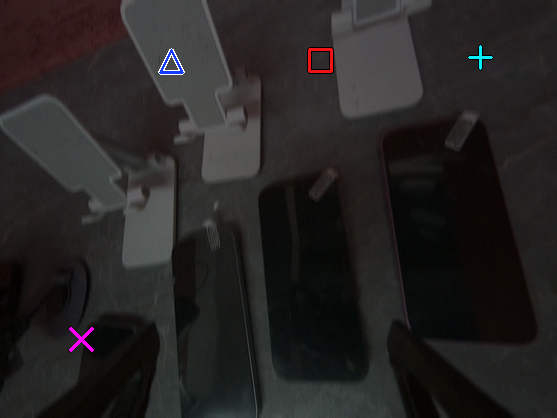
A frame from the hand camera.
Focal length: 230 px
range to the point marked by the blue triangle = 0.17 m.
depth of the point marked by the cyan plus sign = 0.20 m.
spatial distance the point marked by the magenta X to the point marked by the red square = 0.38 m.
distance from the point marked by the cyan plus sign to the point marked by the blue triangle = 0.25 m.
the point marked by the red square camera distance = 0.24 m.
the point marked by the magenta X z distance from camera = 0.25 m.
